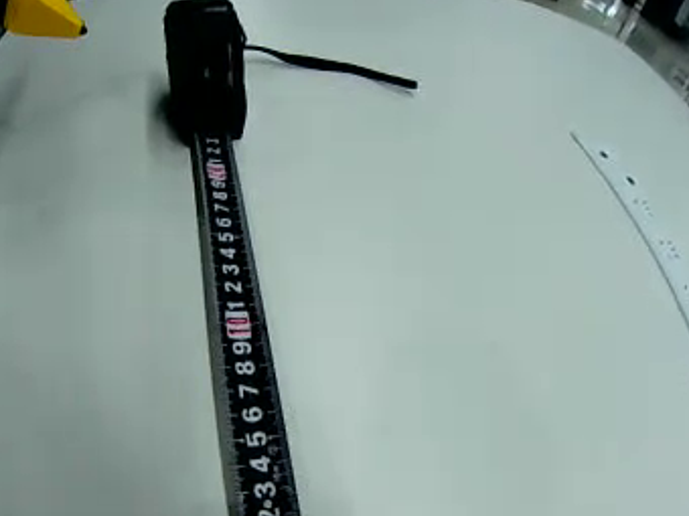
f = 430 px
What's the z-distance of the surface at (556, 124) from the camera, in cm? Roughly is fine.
36cm.

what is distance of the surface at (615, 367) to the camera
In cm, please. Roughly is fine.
21cm.

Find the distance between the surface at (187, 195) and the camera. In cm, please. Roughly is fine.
23cm.

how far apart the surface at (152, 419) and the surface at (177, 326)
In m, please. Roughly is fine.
0.05m.

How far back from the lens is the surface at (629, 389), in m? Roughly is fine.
0.21m.

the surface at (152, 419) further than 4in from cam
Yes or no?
Yes.

